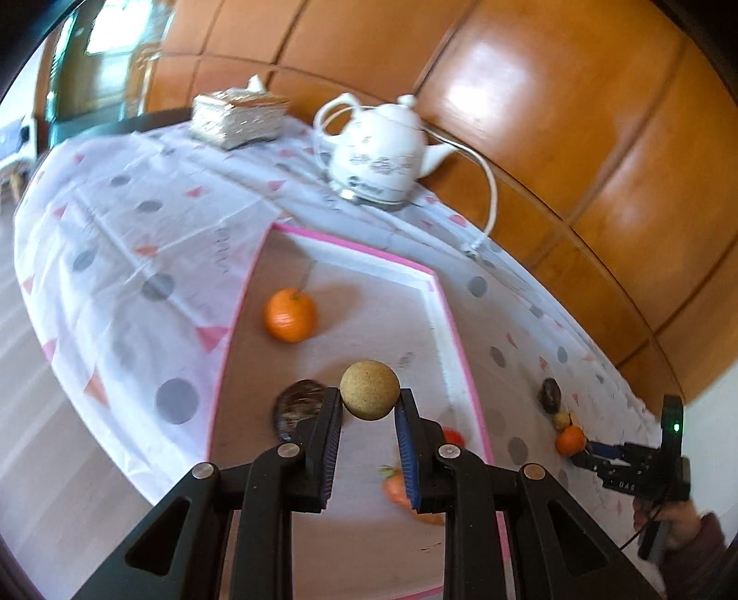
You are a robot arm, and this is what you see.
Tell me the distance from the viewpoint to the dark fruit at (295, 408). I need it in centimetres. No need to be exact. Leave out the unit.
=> 16
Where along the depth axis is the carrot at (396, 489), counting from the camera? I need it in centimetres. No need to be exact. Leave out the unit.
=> 15
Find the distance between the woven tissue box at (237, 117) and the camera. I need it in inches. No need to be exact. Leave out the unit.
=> 14
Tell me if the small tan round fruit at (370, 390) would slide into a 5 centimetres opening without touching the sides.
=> Yep
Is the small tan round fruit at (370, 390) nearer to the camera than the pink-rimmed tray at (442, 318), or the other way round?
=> small tan round fruit
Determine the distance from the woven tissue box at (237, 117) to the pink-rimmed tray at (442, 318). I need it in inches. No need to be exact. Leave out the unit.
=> 18
